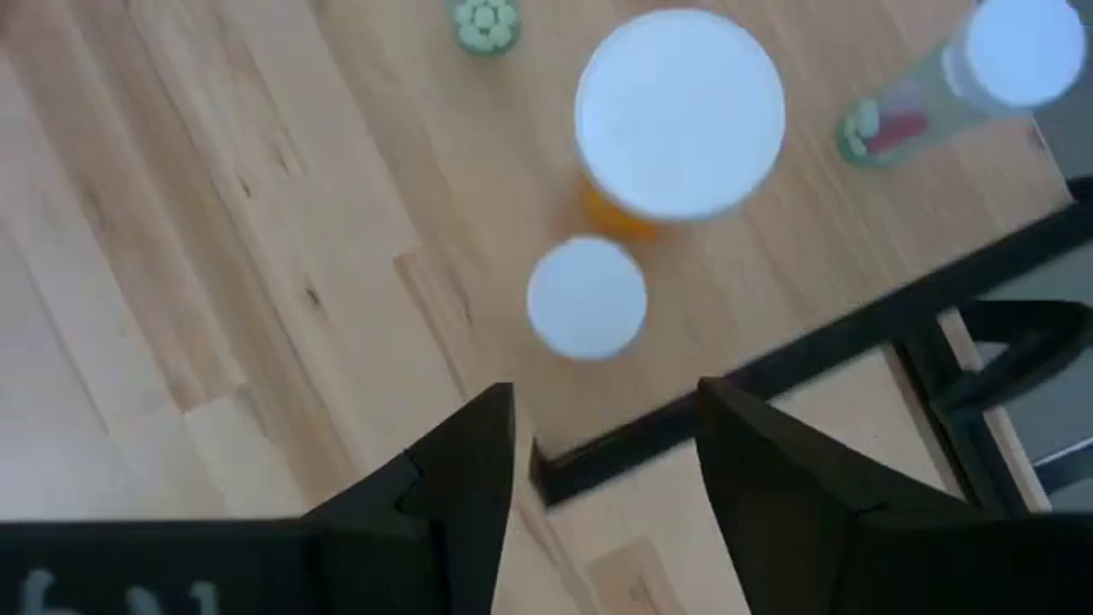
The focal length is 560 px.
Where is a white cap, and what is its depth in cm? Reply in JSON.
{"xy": [680, 99], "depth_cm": 11.3}
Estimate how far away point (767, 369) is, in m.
0.178
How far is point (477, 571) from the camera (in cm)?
7.9
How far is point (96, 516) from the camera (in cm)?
32.4
